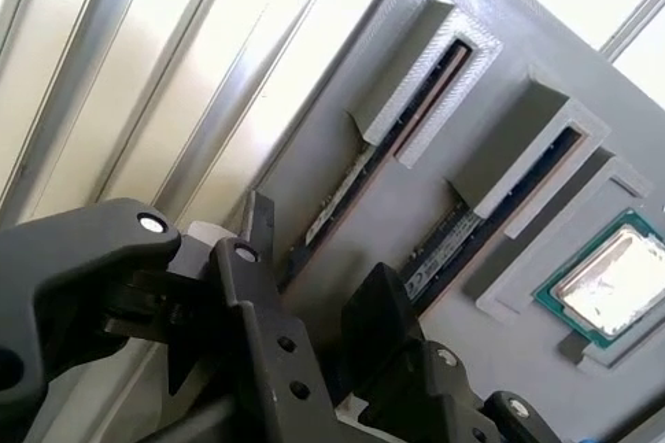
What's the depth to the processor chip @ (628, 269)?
Roughly 16.2 cm.
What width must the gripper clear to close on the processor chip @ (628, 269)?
I'd say 3.6 cm.
